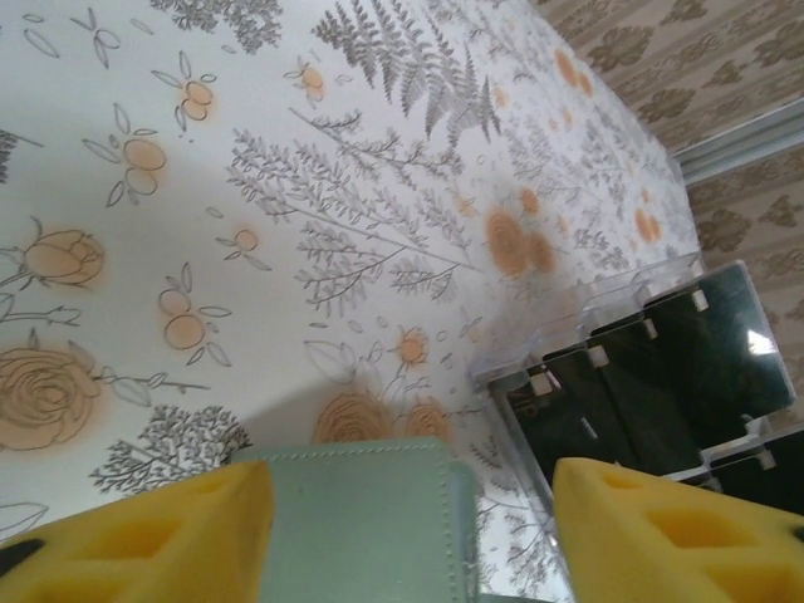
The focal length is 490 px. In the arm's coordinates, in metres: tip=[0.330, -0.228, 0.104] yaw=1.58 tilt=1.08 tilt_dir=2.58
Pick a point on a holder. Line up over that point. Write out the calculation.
Holder: pixel (358, 521)
Where the gripper would land: (214, 491)
Offset right in the image ≈ 0.025 m
Offset up in the image ≈ -0.008 m
Image right, in the arm's axes = (cos(yaw), sin(yaw)) = (cos(1.58), sin(1.58)) = (-0.009, 1.000)
Image up, in the arm's axes = (-sin(yaw), cos(yaw)) = (-1.000, -0.009)
Move = offset right · image right + offset up · image up = 0.025 · (-0.009, 1.000) + (-0.008) · (-1.000, -0.009) = (0.008, 0.025) m
Goal = tip + move = (0.330, -0.228) + (0.008, 0.025) = (0.338, -0.203) m
Length of the move = √(0.008² + 0.025²) = 0.026 m
Lined up before moving (within 0.02 m)? 0.026 ≥ 0.02, so no
